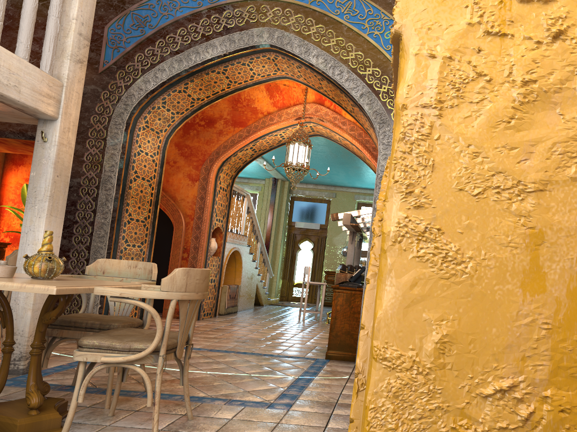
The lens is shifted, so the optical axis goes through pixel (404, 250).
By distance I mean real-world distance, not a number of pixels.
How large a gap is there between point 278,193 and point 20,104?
1310cm

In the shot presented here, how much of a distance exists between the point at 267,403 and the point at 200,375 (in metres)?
1.27

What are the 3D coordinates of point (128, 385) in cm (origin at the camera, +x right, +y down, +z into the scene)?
(-258, 127, 453)

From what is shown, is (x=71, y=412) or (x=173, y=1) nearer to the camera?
(x=71, y=412)

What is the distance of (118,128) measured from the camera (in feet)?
22.1

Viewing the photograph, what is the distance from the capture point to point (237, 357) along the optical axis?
20.8ft

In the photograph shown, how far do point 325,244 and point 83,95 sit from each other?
11.4 meters

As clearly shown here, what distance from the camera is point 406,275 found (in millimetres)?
965

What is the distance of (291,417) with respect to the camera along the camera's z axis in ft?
13.0

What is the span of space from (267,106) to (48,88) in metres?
5.73

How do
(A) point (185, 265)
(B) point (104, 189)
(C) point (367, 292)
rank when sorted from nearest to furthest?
1. (C) point (367, 292)
2. (B) point (104, 189)
3. (A) point (185, 265)

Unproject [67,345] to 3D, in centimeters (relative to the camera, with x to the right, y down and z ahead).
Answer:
(-428, 122, 612)

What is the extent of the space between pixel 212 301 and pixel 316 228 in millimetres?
7535

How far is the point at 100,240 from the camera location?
6633mm

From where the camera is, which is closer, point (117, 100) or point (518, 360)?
point (518, 360)

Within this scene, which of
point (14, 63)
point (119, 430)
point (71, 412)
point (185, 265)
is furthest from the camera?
point (185, 265)

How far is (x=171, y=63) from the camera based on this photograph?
6.79 m

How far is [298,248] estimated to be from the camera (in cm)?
1798

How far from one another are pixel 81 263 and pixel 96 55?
2994 millimetres

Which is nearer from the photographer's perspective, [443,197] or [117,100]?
[443,197]

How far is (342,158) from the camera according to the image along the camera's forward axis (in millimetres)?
13531

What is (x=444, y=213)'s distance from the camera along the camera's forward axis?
97 cm

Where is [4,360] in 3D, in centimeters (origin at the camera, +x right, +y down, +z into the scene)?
(-266, 74, 321)
